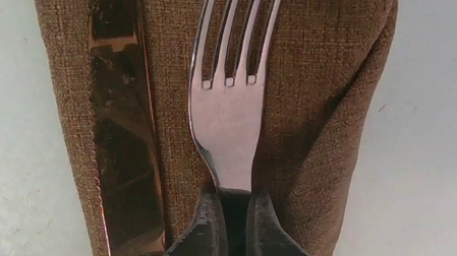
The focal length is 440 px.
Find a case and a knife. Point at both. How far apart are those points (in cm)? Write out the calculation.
Case: at (327, 76), depth ≈ 14.4 cm
Knife: at (121, 137), depth ≈ 13.7 cm
Gap across the image ≈ 6.9 cm
Depth gap = 14.4 − 13.7 = 0.7 cm
Distance = √(gap across the image² + depth gap²) = √(6.9² + 0.7²) = 6.9 cm
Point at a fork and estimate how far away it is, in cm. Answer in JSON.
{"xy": [230, 97], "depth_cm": 14.0}
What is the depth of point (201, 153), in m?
0.140
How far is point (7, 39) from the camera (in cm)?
12.9
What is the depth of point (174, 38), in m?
0.133
